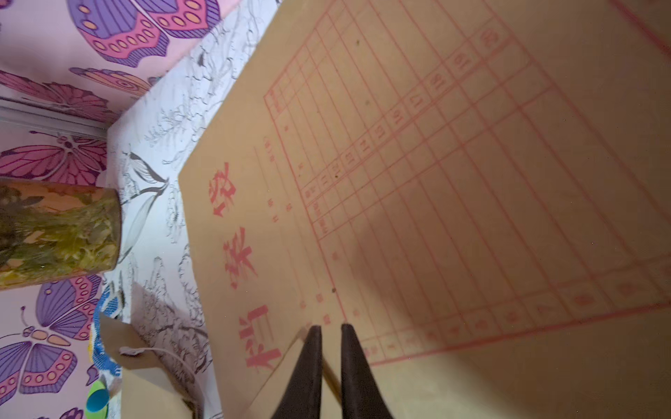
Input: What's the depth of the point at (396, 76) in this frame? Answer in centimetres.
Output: 11.0 cm
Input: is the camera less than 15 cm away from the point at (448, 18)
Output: yes
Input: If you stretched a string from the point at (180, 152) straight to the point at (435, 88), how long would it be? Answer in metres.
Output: 0.269 m
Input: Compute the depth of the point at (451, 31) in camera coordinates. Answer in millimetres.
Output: 96 mm
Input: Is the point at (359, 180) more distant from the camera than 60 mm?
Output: yes
